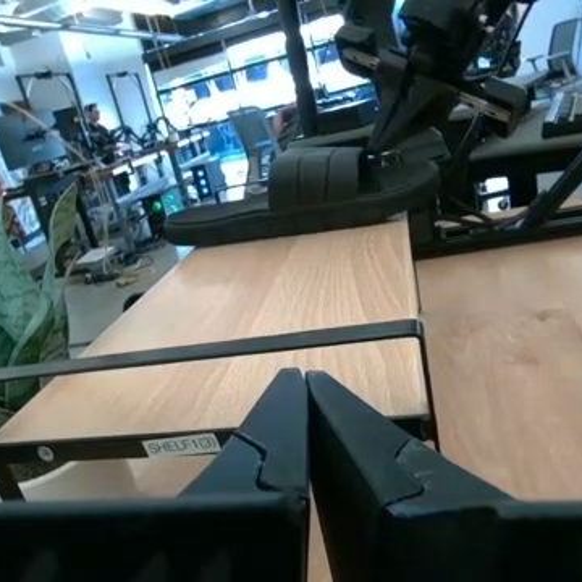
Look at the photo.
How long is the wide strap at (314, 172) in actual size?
0.071 meters.
